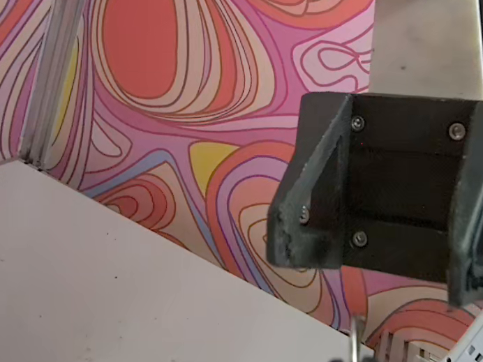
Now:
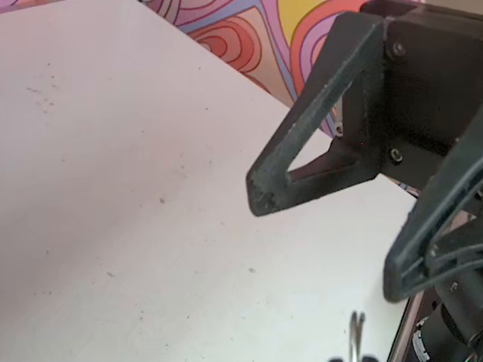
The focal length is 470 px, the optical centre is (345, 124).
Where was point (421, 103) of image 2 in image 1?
moved
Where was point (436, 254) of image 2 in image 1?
moved
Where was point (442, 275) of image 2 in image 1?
moved
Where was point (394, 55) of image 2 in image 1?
moved
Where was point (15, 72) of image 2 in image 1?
out of view
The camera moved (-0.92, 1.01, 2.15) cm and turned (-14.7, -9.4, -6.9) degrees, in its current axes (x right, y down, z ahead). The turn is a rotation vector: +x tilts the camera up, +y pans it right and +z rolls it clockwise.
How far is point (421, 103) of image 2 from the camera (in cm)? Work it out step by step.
Same point in image 1: it moved, so can't triangulate
Estimated depth ≈ 18.7 cm
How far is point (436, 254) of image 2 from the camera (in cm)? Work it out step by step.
Same point in image 1: it moved, so can't triangulate
Estimated depth ≈ 13.3 cm
